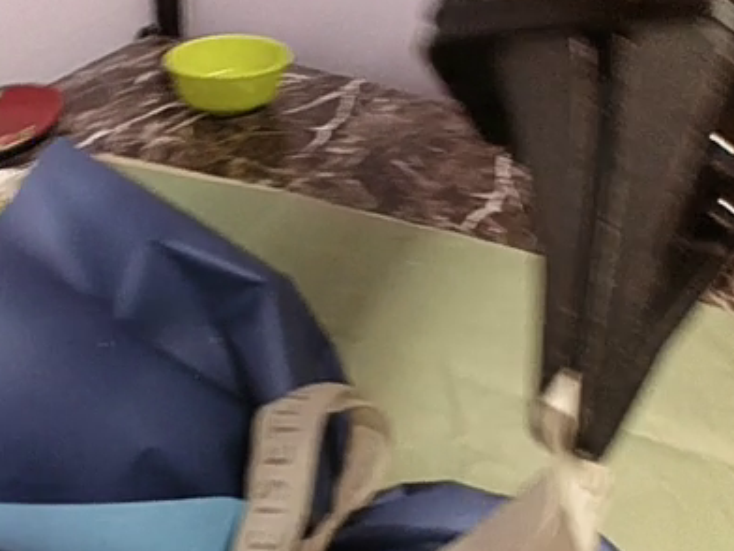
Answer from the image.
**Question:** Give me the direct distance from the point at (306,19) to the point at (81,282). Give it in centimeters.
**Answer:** approximately 61.4 centimeters

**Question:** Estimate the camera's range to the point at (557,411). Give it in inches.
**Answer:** approximately 4.2 inches

